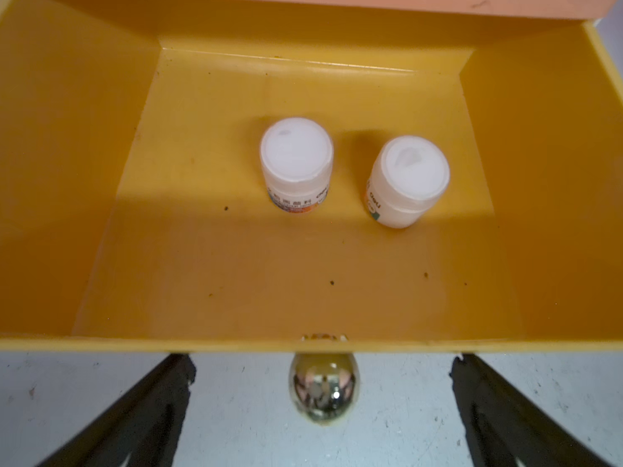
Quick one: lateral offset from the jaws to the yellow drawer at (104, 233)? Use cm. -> left: 11
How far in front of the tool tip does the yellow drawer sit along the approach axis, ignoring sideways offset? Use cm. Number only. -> 7
